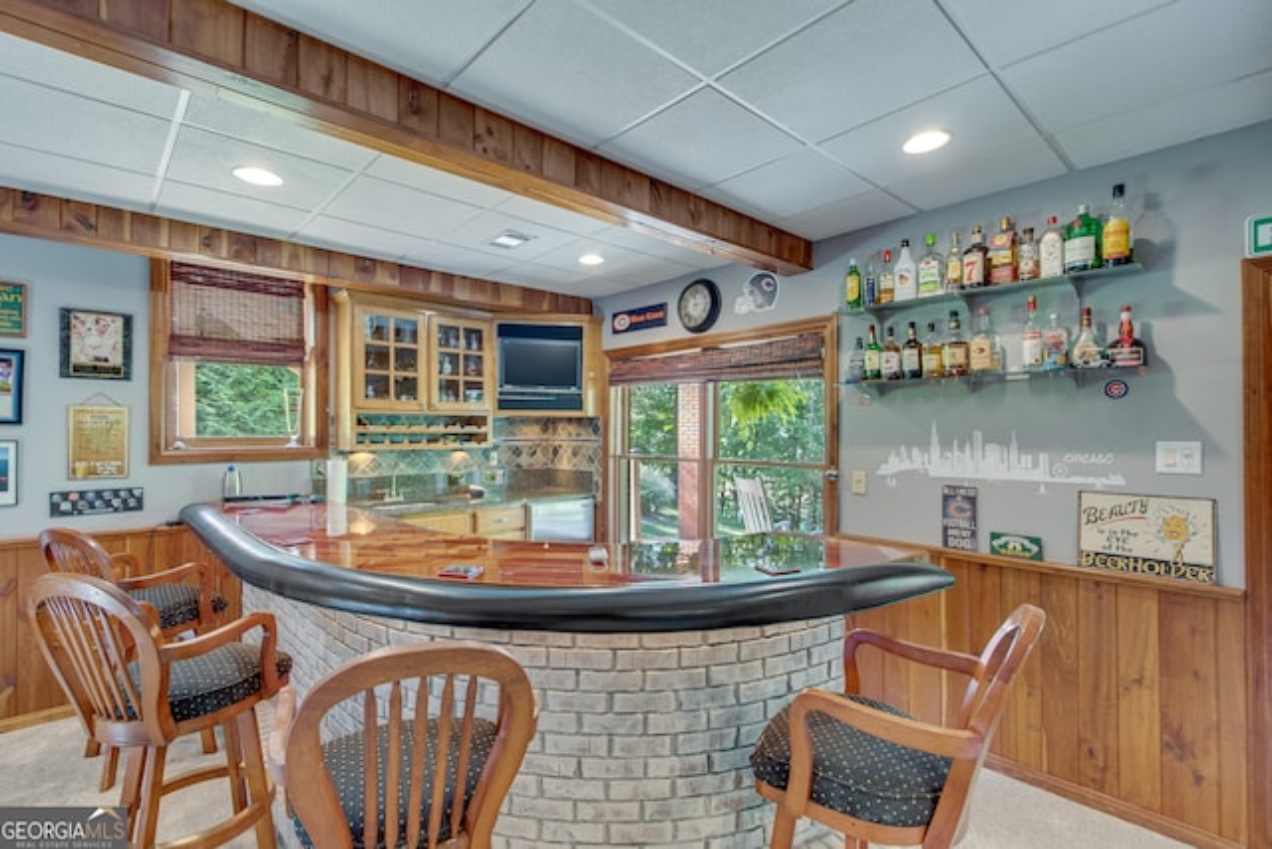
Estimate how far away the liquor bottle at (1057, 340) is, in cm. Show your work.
Opposite edges: (1055, 311), (1055, 369)
Real size: about 23.9 cm
Size in the image = 369 - 311 = 58 px
Focal length: about 620 px
Depth = focal length * real size / size in the image = 620 * 23.9 / 58 = 255.5 cm
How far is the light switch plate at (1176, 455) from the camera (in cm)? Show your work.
Opposite edges: (1154, 457), (1202, 457)
Real size: about 18.1 cm
Size in the image = 1202 - 1154 = 48 px
Depth = focal length * real size / size in the image = 620 * 18.1 / 48 = 233.8 cm
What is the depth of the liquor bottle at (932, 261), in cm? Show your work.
Opposite edges: (930, 233), (930, 296)
Real size: about 29.6 cm
Size in the image = 296 - 233 = 63 px
Depth = focal length * real size / size in the image = 620 * 29.6 / 63 = 291.3 cm
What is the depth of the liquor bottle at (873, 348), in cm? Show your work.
Opposite edges: (872, 323), (872, 379)
Real size: about 28.7 cm
Size in the image = 379 - 323 = 56 px
Depth = focal length * real size / size in the image = 620 * 28.7 / 56 = 317.8 cm
